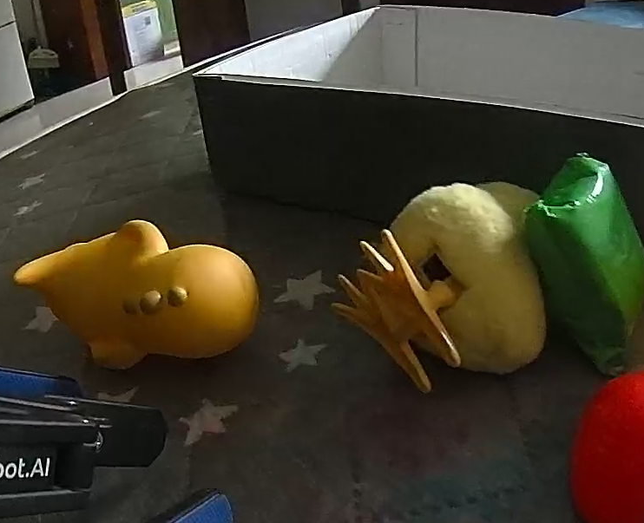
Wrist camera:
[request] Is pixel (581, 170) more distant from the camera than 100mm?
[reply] Yes.
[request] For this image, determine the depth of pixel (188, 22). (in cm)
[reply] 317.1cm.
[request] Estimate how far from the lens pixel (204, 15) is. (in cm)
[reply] 298.7cm.
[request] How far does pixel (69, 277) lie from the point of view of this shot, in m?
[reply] 0.228m.
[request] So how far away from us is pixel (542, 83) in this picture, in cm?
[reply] 40.2cm.
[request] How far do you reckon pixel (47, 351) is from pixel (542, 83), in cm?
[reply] 33.6cm.
